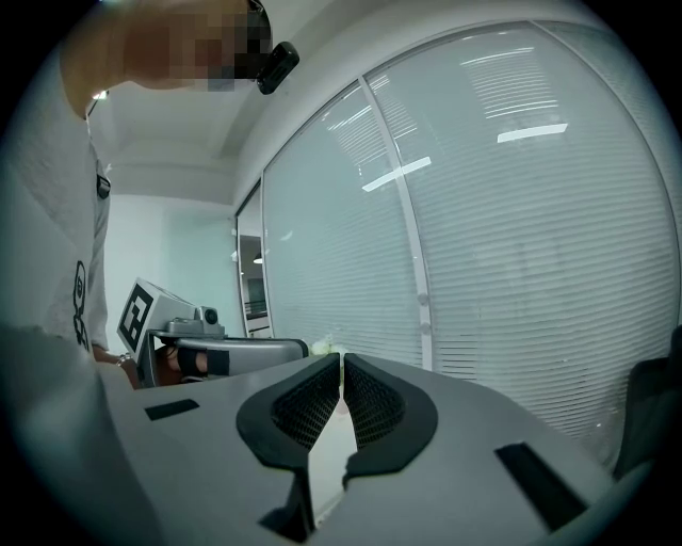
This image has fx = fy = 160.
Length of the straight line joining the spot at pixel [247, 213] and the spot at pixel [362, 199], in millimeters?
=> 1652
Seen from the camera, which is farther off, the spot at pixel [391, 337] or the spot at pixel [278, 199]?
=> spot at pixel [278, 199]
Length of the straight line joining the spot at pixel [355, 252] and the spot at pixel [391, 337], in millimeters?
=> 357
